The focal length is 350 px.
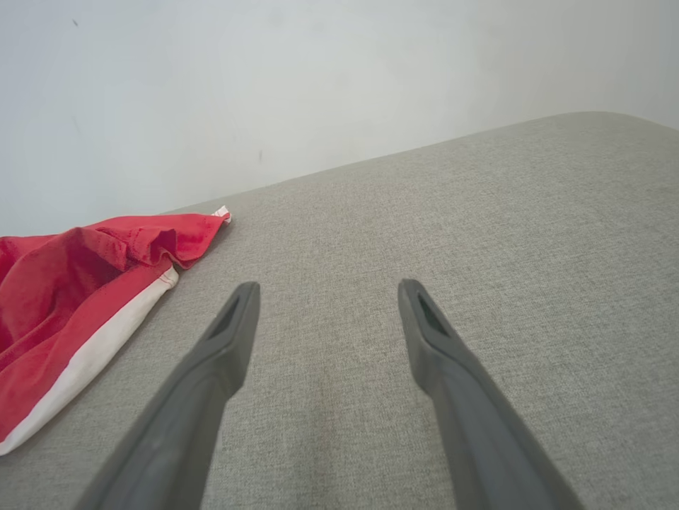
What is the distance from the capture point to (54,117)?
557mm

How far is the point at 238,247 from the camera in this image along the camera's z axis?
30.1 centimetres

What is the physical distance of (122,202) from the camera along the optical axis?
0.632 metres

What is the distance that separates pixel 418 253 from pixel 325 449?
0.139 m

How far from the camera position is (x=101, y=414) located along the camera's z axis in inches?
7.43

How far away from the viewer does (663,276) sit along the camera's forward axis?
0.177 meters

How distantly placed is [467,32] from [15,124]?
0.725 m

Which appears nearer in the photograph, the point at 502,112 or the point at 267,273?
the point at 267,273

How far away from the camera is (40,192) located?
616 millimetres

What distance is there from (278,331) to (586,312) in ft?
0.558

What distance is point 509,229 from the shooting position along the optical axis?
0.237 metres

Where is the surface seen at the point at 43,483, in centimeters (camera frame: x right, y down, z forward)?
(-15.5, 11.9, 16.4)

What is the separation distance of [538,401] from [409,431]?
58 millimetres

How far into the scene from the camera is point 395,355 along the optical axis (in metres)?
0.176

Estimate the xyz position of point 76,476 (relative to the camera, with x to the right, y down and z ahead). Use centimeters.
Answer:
(-13.5, 11.3, 16.3)

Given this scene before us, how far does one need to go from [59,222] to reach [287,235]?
1.960 ft

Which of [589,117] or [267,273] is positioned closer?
[267,273]

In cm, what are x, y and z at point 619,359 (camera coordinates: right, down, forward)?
(12.8, 4.7, 14.8)

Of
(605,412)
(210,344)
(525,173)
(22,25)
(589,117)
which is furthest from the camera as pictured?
(22,25)

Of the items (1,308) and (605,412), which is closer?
(605,412)

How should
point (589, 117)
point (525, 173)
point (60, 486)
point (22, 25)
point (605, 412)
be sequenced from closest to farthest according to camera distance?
1. point (605, 412)
2. point (60, 486)
3. point (525, 173)
4. point (589, 117)
5. point (22, 25)

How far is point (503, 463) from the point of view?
5.7cm

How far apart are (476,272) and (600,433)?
4.13 inches
